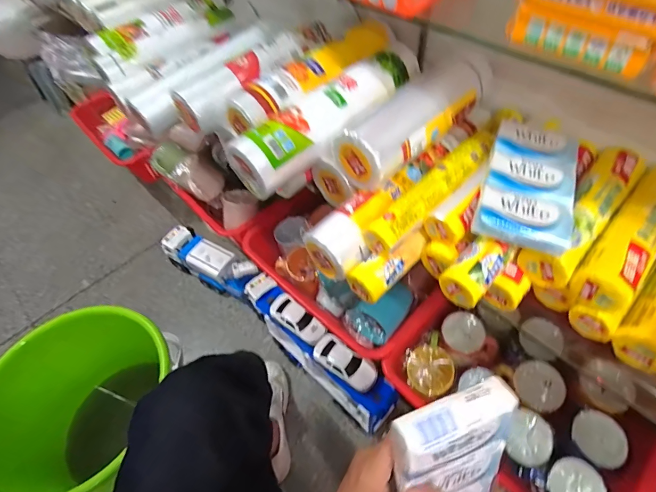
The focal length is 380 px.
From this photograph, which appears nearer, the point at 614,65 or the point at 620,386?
the point at 614,65

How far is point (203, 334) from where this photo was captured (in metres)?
1.028

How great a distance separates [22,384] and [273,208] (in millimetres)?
570

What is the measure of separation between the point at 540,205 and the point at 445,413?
247mm

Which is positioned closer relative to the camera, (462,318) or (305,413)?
(462,318)

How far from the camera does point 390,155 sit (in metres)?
0.466

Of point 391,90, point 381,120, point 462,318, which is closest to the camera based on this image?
point 381,120

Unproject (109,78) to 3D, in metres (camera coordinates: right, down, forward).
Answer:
(-0.429, -0.330, 0.759)

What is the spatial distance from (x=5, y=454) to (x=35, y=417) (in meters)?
0.066

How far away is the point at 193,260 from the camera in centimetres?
103.8

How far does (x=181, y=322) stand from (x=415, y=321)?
0.644 metres

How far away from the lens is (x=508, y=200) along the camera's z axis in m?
0.398

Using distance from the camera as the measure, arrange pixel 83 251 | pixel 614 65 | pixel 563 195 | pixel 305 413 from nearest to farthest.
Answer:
1. pixel 614 65
2. pixel 563 195
3. pixel 305 413
4. pixel 83 251

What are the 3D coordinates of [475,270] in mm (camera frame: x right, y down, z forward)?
(162, 27, 405)

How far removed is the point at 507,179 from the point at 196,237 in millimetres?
879

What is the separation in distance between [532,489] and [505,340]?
0.814 ft

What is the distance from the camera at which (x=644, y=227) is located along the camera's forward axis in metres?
0.392

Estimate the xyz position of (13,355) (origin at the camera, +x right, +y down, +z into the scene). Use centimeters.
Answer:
(-54.4, 19.1, 67.4)

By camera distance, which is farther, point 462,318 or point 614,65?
point 462,318

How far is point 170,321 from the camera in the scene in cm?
103.1

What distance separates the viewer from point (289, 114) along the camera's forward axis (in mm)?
484

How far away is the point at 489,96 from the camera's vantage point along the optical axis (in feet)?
1.841

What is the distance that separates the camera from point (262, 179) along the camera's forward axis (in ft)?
1.514
